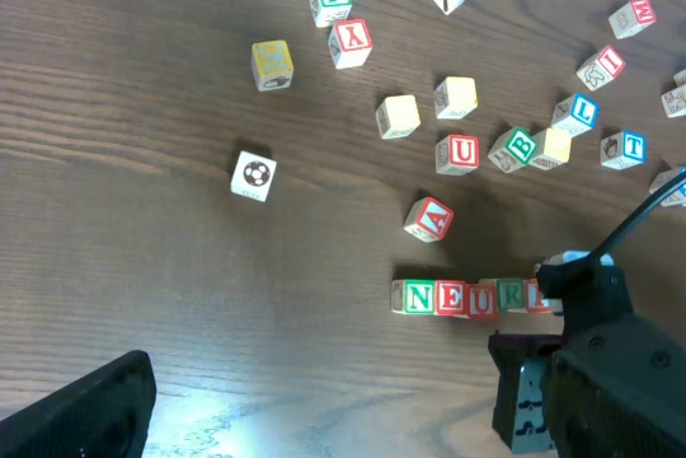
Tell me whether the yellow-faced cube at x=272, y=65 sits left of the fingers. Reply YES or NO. YES
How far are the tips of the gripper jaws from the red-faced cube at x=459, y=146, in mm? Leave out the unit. 333
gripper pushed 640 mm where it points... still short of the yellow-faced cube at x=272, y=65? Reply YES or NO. NO
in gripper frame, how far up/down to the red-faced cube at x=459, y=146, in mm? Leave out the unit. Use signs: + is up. -29
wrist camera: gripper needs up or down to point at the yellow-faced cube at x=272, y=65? up
